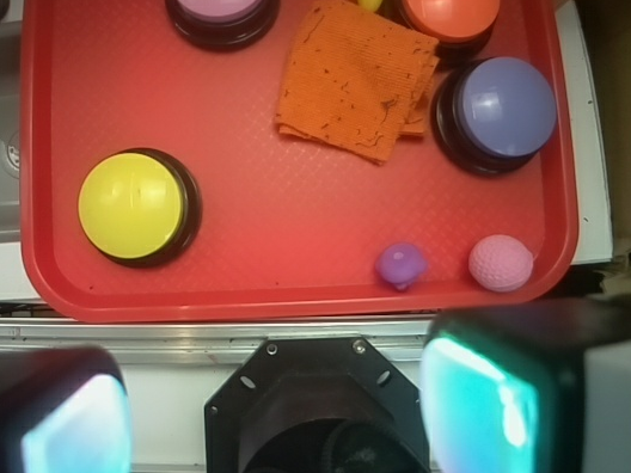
Roughly how much farther back than the orange cloth at (356, 77) is point (592, 30)?
Answer:
My estimate is 4 centimetres.
Give a pixel on the red tray, and its distance along the optical axis in cm.
Answer:
(36, 117), 27 centimetres
Give the pixel coordinates of the pink dimpled ball.
Answer:
(502, 262)
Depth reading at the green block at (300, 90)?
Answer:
I don't see the green block anywhere in the frame.
Does this frame include the purple button? Answer yes or no.
Answer:
yes
